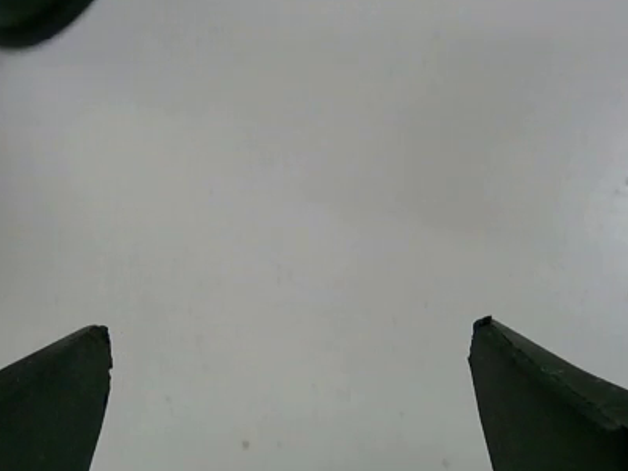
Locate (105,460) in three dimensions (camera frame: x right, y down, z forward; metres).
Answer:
(-0.150, 0.162, 0.436)

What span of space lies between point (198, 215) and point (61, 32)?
0.239m

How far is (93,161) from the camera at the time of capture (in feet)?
1.630

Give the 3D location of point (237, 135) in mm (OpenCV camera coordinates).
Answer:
(-54, -70, 435)

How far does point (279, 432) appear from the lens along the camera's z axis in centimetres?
37.9

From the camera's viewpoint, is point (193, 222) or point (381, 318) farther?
point (193, 222)

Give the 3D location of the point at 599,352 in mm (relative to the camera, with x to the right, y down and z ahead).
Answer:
(143, 59, 308)

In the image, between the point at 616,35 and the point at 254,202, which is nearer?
the point at 616,35

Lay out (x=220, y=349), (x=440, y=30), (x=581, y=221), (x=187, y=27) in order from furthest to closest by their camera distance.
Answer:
(x=187, y=27)
(x=220, y=349)
(x=440, y=30)
(x=581, y=221)

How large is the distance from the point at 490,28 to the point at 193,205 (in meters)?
0.227

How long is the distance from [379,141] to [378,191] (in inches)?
1.25

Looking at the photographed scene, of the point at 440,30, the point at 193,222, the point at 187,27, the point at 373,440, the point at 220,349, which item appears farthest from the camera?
the point at 187,27

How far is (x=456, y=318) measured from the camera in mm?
343

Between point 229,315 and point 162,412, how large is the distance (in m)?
0.085

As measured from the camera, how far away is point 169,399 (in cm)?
42.0

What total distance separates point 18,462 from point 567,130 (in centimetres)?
31.4

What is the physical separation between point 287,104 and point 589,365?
0.247 m

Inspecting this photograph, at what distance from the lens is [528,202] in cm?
33.7

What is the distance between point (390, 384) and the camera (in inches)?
13.89

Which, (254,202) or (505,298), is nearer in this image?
(505,298)

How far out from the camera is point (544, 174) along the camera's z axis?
1.104 ft

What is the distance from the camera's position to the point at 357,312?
14.57 inches

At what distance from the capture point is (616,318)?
30.8 cm
